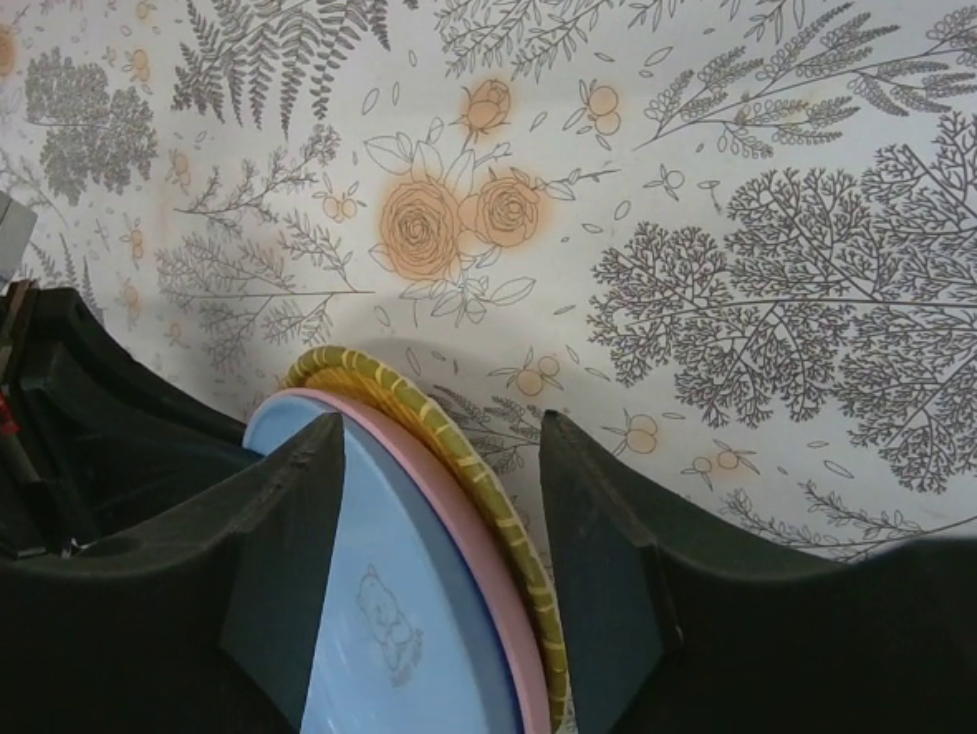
Measured sideways from the fingers, the position of the yellow plate seen at (338,370) is 1.6 inches left.
From the look of it, the cream-and-pale-blue plate seen at (408,651) is 10.4 inches from the camera.
